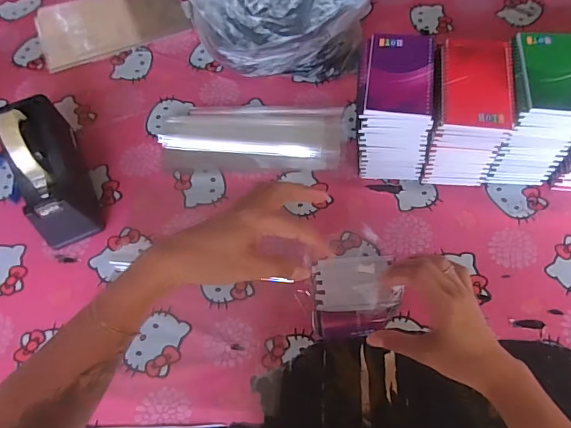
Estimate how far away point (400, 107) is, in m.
0.57
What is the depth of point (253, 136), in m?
0.70
